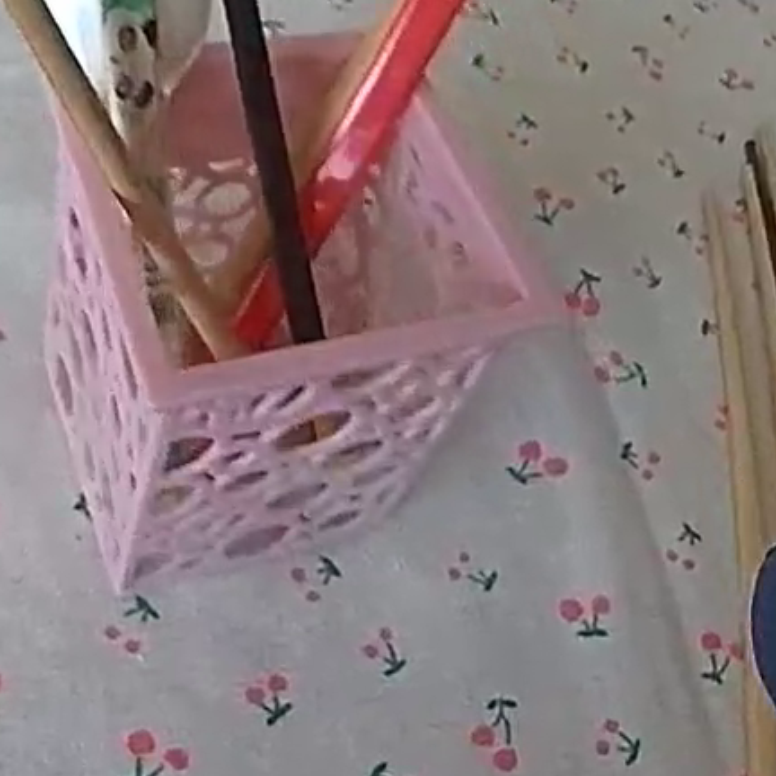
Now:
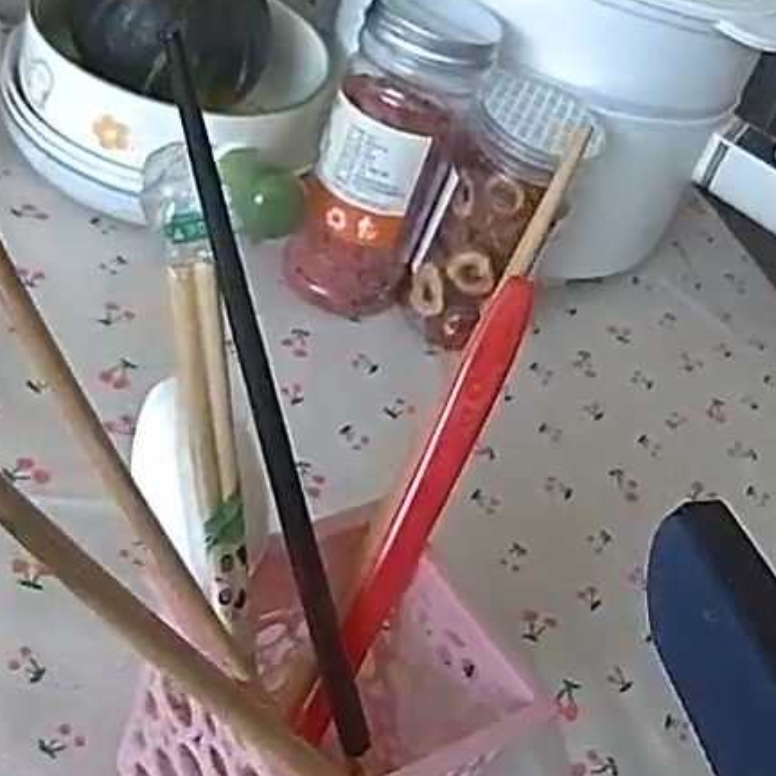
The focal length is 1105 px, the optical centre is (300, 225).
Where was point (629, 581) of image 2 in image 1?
[658, 165]
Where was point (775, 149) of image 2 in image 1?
out of view
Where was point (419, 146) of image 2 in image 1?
out of view
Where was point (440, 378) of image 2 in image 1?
out of view
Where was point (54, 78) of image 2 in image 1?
out of view
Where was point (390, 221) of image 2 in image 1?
out of view
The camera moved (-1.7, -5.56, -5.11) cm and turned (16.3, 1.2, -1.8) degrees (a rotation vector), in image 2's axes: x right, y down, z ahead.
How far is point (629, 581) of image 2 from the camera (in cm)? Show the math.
Same point in image 1: (658, 165)
Lens distortion: too large to triangulate
Depth ≈ 42.0 cm
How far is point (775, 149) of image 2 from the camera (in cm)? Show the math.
Same point in image 1: out of view, so can't triangulate
Depth ≈ 54.2 cm
